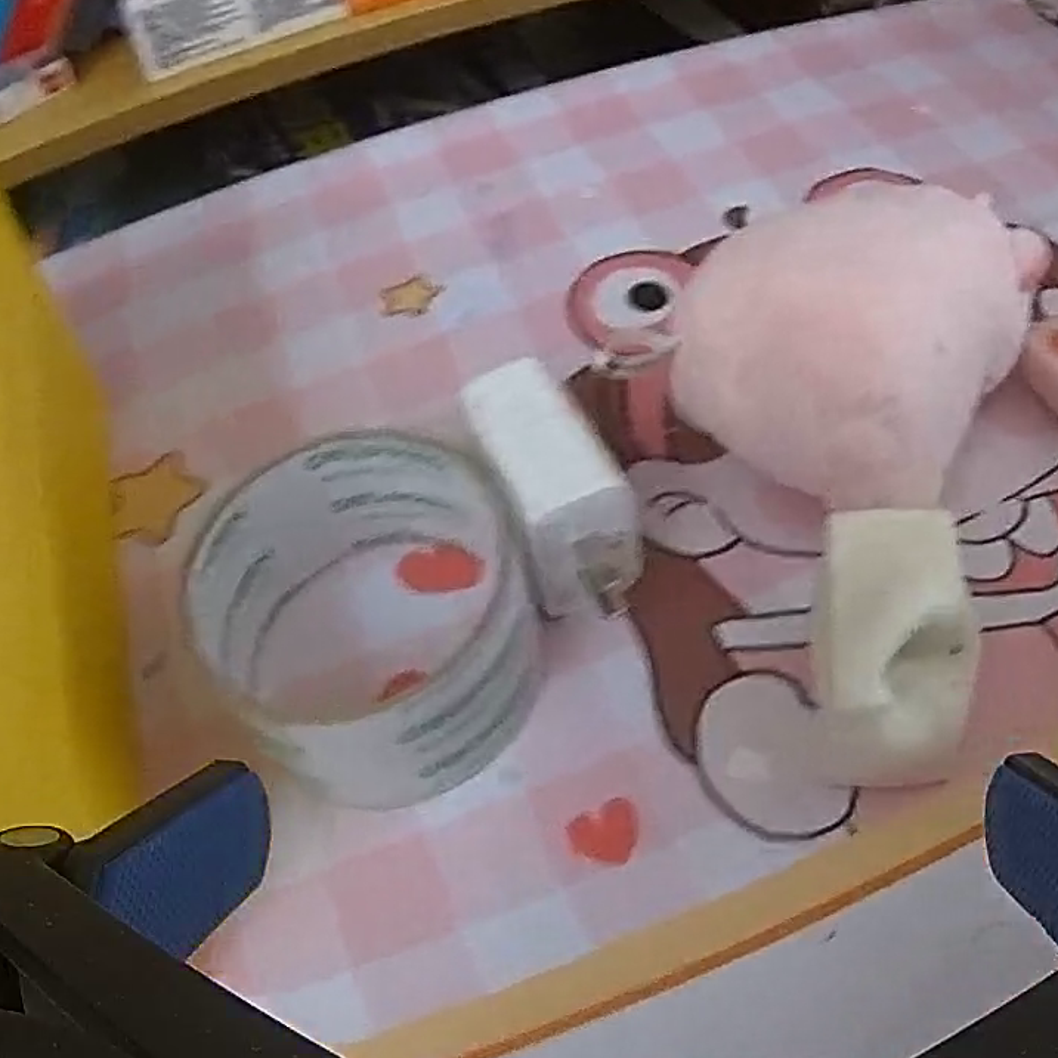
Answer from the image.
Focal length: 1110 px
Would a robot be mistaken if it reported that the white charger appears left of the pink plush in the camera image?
No.
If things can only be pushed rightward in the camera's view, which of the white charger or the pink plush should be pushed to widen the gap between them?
The pink plush.
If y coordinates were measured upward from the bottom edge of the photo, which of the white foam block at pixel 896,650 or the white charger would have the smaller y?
The white foam block.
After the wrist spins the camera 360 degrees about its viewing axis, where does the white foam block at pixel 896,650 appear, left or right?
Right.
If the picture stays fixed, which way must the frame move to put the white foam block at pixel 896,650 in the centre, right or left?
Right.
